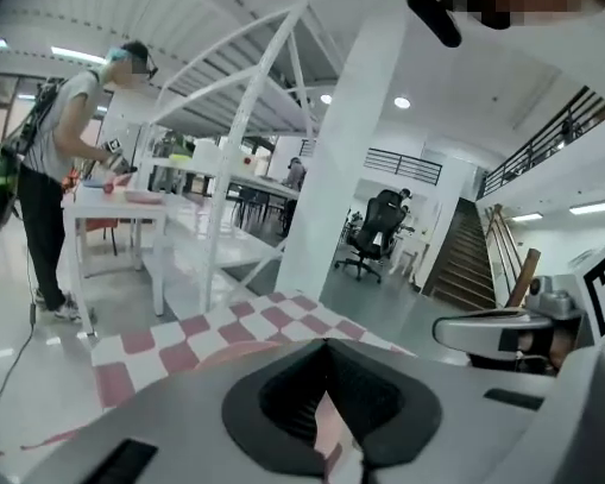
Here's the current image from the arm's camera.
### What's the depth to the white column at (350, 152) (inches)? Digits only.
34.7

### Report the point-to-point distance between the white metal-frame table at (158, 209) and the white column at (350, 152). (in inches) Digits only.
43.1

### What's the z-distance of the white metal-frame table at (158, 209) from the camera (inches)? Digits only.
34.8

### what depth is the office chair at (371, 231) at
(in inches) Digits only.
80.8

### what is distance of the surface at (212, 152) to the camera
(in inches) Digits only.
30.7

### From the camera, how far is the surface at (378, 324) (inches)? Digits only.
52.7

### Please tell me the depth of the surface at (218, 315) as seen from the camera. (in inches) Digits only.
16.5

